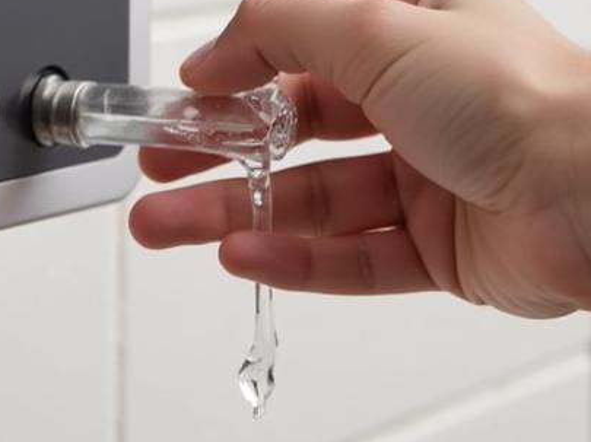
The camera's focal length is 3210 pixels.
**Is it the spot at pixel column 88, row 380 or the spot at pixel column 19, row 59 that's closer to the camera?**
spot at pixel column 19, row 59

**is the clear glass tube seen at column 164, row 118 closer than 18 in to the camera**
No.

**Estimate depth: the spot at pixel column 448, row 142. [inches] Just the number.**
34.8

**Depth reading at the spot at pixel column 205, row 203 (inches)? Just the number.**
37.8

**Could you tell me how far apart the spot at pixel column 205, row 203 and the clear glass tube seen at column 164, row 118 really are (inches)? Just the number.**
4.0

